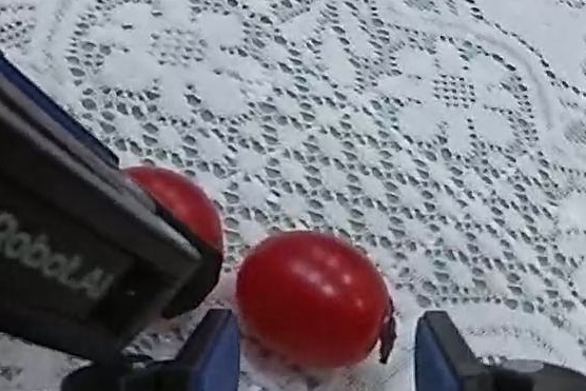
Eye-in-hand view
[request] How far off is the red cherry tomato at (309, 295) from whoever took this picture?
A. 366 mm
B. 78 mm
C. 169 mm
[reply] C
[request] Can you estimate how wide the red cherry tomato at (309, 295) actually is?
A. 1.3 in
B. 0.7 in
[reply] A
